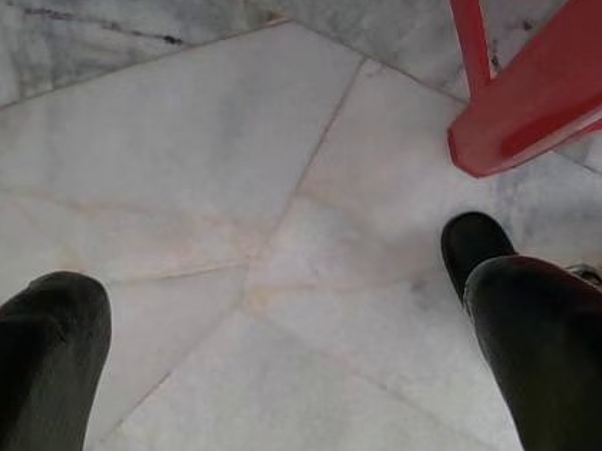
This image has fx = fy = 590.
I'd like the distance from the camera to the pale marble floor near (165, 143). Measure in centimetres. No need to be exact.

66

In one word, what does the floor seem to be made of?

Marble

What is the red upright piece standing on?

The red upright piece is standing on the stone floor.

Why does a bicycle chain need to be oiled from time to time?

Oil reduces friction and helps prevent rust, so the chain runs smoothly and wears more slowly.

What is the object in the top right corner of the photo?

a red leg or post

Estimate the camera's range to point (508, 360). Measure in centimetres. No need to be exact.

9

